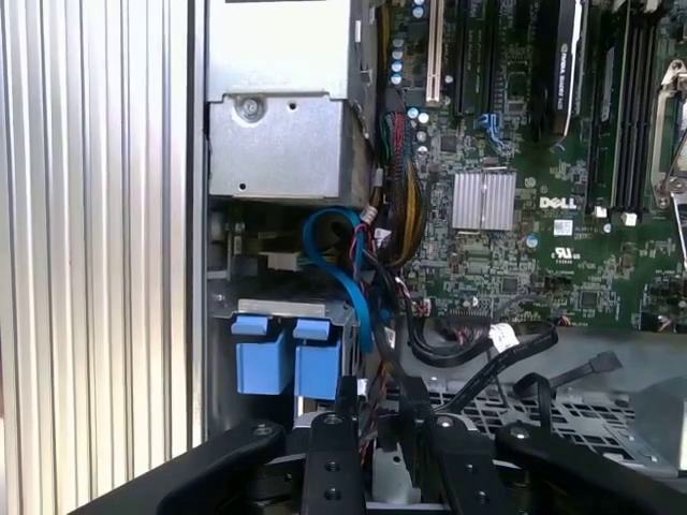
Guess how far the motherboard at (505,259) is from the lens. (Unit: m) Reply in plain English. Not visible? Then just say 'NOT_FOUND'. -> From where the picture was taken, the motherboard at (505,259) is about 0.320 m away.
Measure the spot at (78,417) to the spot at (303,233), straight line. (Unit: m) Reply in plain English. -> The spot at (303,233) lies at a distance from the spot at (78,417) of about 0.315 m.
